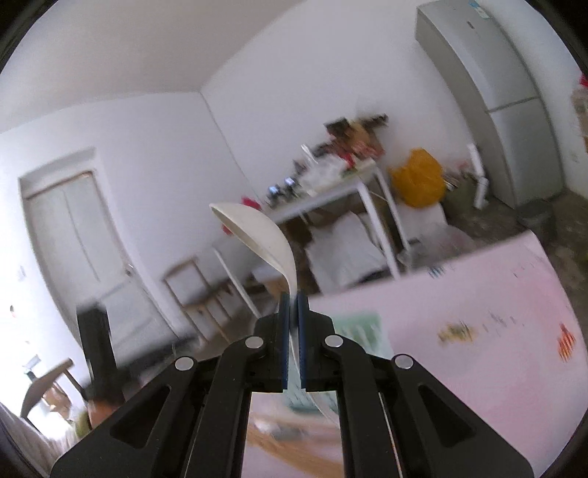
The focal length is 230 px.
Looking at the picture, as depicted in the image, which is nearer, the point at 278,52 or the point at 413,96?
the point at 413,96

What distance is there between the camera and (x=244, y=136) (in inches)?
98.09

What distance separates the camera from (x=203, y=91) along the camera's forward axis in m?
2.473

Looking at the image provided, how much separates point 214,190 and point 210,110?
1.255 metres

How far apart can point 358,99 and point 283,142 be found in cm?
92.8

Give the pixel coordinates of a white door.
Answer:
(81, 235)

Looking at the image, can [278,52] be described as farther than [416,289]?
Yes

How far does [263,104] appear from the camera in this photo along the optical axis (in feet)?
7.217

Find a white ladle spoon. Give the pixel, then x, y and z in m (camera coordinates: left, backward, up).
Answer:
[257,232], at (0.017, -0.117, 0.006)

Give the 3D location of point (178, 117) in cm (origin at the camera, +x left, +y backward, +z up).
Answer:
(134.2, -214.3, 149.8)

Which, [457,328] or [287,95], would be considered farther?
[287,95]

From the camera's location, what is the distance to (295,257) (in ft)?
5.315

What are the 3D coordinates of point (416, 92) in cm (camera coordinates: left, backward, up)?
(-111.9, -144.4, 134.2)

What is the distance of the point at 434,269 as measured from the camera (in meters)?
0.446

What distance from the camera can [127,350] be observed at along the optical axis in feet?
4.713

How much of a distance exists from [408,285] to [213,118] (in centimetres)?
302.8

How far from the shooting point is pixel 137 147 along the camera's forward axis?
1.713 meters

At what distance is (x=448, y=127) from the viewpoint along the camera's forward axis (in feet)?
4.714

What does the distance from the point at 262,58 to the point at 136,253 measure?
2.440 metres
